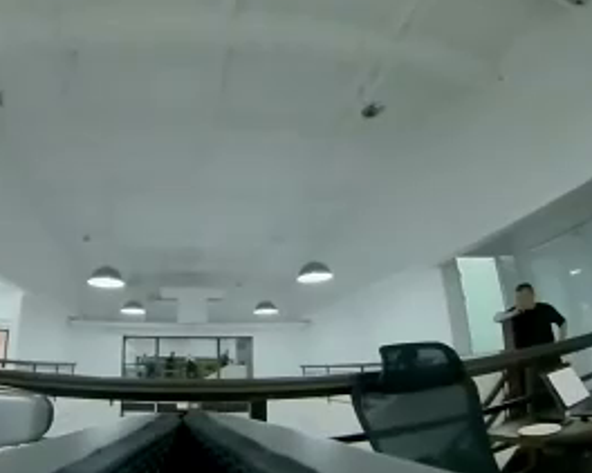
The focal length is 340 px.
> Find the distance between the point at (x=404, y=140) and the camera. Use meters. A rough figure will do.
4.2 meters
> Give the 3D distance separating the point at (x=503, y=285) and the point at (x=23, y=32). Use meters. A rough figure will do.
6.2 meters
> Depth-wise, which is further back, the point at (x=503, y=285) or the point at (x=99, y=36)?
the point at (x=503, y=285)
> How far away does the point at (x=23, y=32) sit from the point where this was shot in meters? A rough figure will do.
1.9 meters
